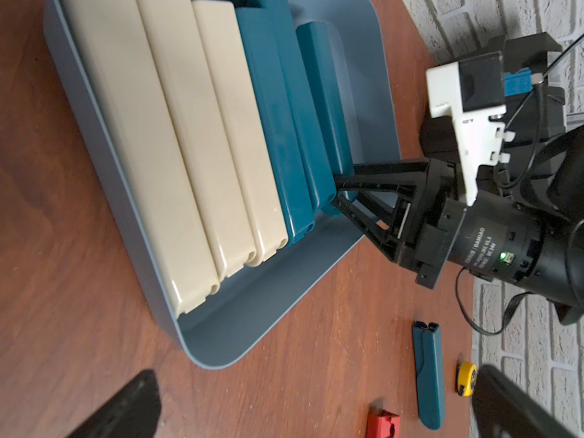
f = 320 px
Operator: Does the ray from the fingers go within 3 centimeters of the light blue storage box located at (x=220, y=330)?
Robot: no
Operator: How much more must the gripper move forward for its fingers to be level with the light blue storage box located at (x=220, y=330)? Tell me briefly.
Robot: Still 6.9 centimeters.
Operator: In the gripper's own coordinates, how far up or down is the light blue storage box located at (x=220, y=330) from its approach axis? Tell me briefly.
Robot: It's 6.1 centimeters down.
